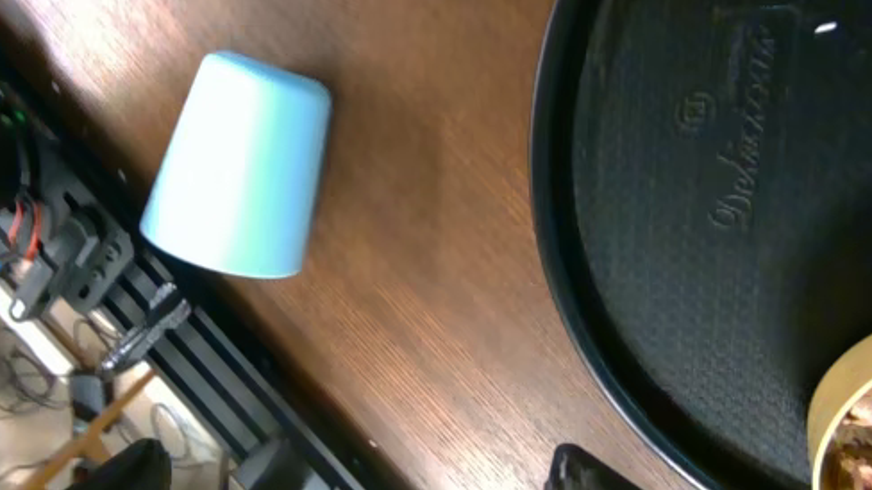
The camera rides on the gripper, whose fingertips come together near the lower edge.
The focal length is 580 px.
**Question:** Which way should I jog the tool to line it up with the round black tray at 729,138, left or right?
**Answer:** Right.

**Question:** how far forward must the claw go to be level with the round black tray at 729,138
**Answer:** 0.155 m.

